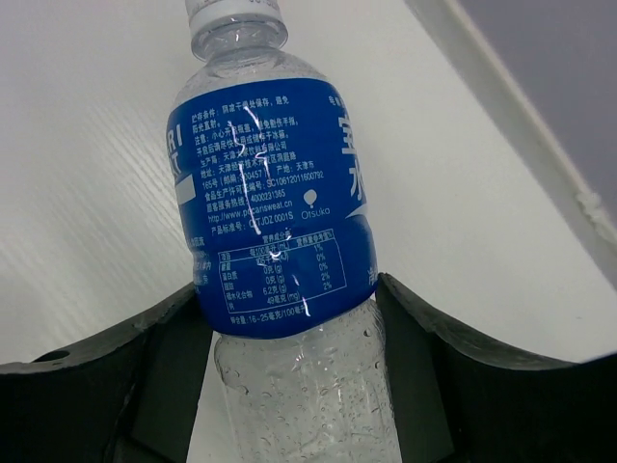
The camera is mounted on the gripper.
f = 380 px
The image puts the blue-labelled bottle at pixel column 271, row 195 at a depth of 0.10 m.
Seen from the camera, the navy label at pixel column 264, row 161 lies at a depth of 0.10 m.
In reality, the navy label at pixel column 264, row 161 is 0.05 m wide.
